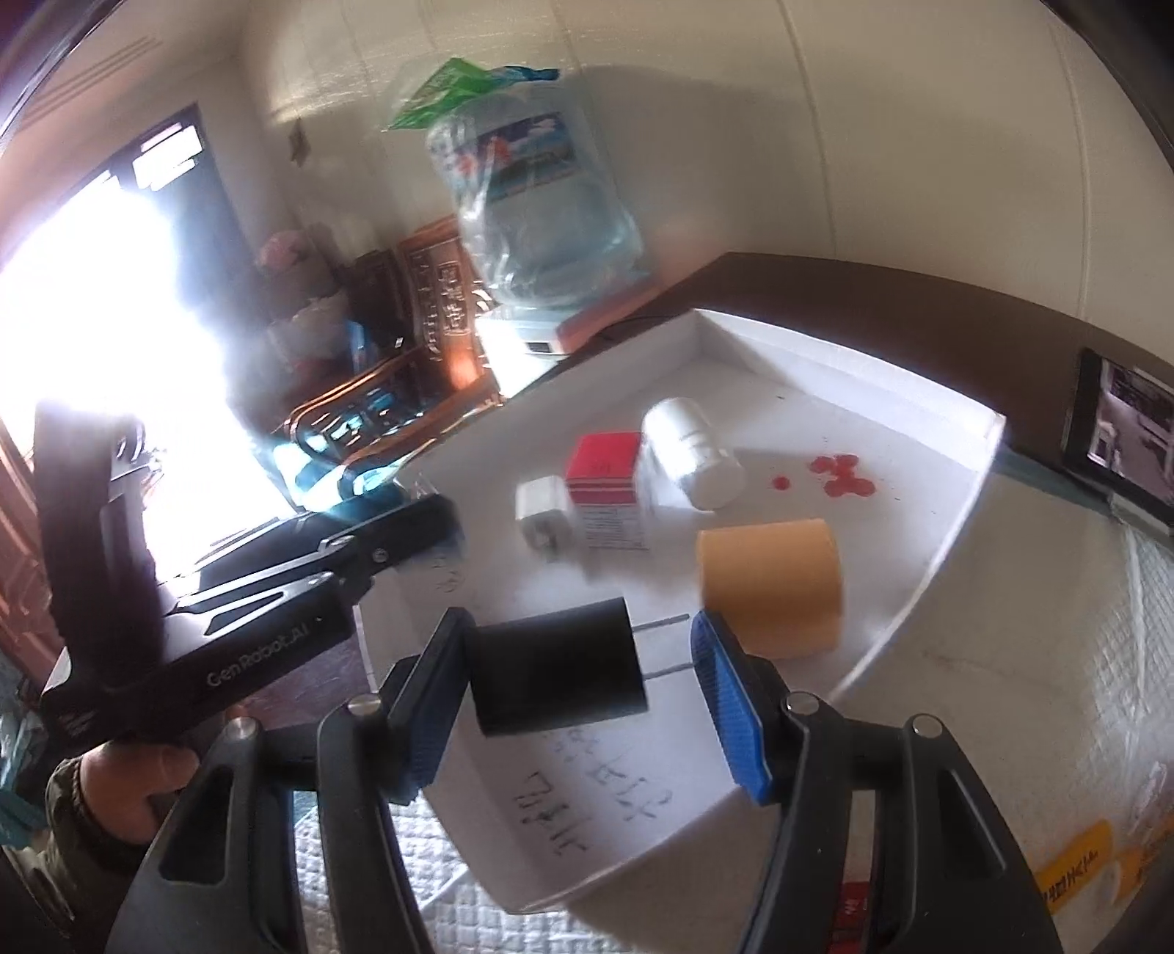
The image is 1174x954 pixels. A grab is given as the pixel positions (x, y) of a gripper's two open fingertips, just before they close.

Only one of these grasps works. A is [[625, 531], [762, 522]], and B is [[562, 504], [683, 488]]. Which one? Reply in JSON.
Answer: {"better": "B", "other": "finger_hits_object"}

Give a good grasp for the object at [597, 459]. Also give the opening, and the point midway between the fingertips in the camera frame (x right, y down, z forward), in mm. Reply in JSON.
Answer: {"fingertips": [[560, 498], [685, 514]], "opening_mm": 67, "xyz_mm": [18, 5, 218]}

